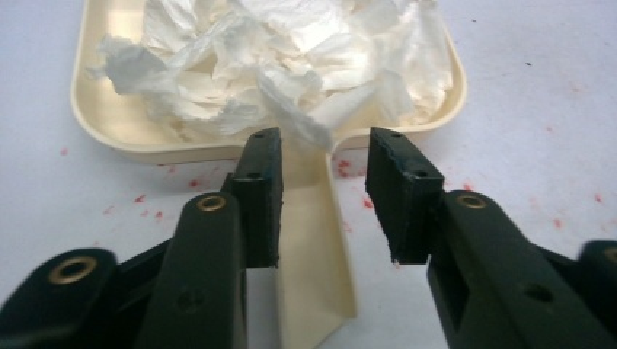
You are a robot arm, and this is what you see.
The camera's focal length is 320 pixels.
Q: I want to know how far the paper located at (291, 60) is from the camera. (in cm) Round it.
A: about 13 cm
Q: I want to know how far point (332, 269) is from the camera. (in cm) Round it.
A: about 13 cm
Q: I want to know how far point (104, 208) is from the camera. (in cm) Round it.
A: about 13 cm
